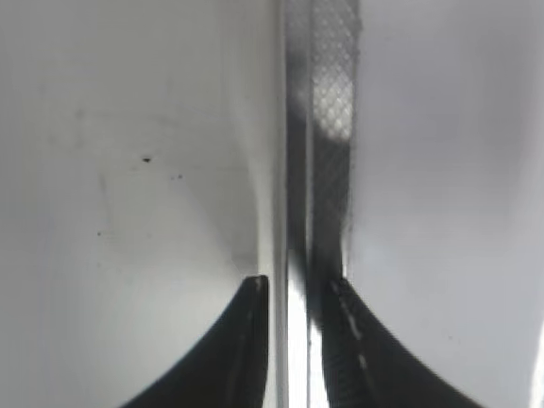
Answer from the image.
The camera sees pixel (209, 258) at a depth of 13.6 cm.
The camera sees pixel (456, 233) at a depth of 13.4 cm.
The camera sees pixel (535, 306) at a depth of 14.5 cm.
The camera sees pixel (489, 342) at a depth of 14.9 cm.
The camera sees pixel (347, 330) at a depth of 9.4 cm.
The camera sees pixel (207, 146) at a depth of 12.4 cm.
